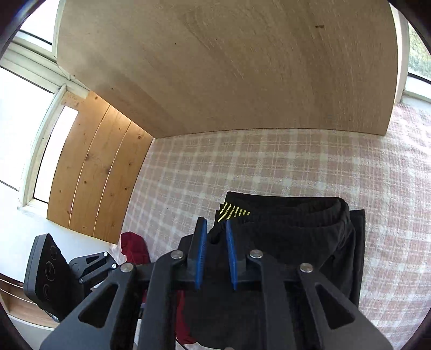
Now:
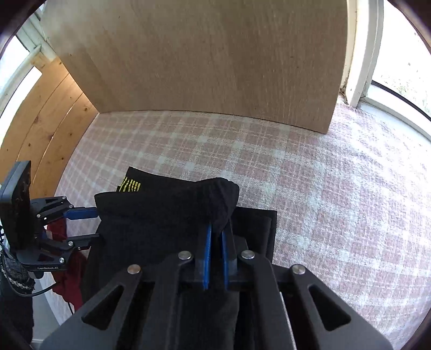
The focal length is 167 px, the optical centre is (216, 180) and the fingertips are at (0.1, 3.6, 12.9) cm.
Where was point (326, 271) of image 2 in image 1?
[398, 249]
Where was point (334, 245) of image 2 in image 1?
[402, 228]
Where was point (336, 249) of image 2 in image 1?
[403, 231]
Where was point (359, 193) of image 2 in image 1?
[414, 182]
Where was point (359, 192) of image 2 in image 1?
[414, 182]
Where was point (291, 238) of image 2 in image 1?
[375, 228]
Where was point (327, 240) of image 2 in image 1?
[397, 225]
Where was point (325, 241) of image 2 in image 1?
[396, 225]
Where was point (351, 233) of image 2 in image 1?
[412, 216]
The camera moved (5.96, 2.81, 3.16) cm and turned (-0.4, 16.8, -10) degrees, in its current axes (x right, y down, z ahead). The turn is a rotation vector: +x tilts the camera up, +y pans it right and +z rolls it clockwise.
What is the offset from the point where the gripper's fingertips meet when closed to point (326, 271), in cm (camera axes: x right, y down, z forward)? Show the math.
Same point in image 1: (398, 249)
Lens distortion: too large to triangulate
Depth by eye ≈ 10.9 cm
Right of the camera ≈ 9.9 cm
Down from the camera ≈ 8.2 cm
From the fingertips = (right, down, depth) − fingertips = (9.9, 8.2, 10.9) − (0.1, 3.6, 12.9) = (9.8, 4.6, -2.0) cm
Between the fingers? no
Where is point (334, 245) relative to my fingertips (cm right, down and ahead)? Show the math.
Same point in image 1: (402, 228)
Lens distortion: too large to triangulate
Depth by eye ≈ 11.5 cm
Right of the camera ≈ 10.7 cm
Down from the camera ≈ 5.9 cm
From the fingertips = (right, down, depth) − fingertips = (10.7, 5.9, 11.5) − (0.1, 3.6, 12.9) = (10.6, 2.3, -1.4) cm
Between the fingers? no
